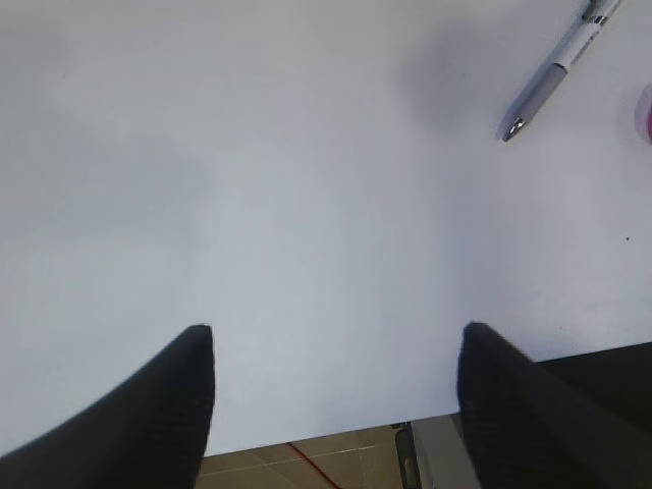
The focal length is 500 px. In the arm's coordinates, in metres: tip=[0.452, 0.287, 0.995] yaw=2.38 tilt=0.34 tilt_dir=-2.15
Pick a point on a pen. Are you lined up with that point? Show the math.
Pen: at (546, 87)
Where the gripper would land: (352, 263)
Offset right in the picture ≈ 0.122 m
Offset up in the picture ≈ 0.115 m
Picture right, in the arm's axes = (cos(yaw), sin(yaw)) = (cos(2.38), sin(2.38)) = (-0.724, 0.690)
Picture up, in the arm's axes = (-sin(yaw), cos(yaw)) = (-0.690, -0.724)
Move = offset right × picture right + offset up × picture up = 0.122 × (-0.724, 0.690) + 0.115 × (-0.690, -0.724) = (-0.168, 0.001) m
New position = tip + move = (0.452, 0.287) + (-0.168, 0.001) = (0.284, 0.288) m
Length of the move = √((-0.168)² + 0.001²) = 0.168 m
Lined up (within 0.02 m)? 0.168 ≥ 0.02, so no
